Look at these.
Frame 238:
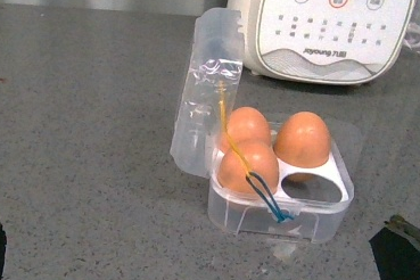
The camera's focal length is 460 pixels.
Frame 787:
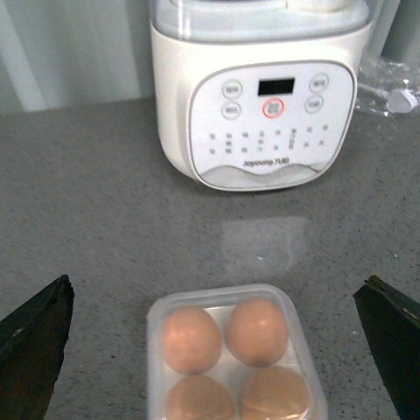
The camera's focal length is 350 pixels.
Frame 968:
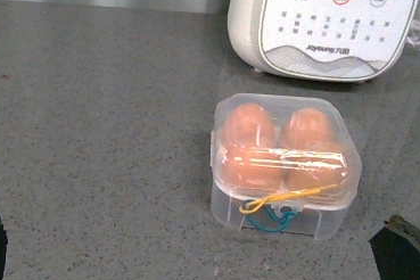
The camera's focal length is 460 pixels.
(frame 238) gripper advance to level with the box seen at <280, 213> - 0.16 m
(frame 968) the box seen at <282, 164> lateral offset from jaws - 0.08 m right
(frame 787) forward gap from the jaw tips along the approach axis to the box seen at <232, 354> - 0.07 m
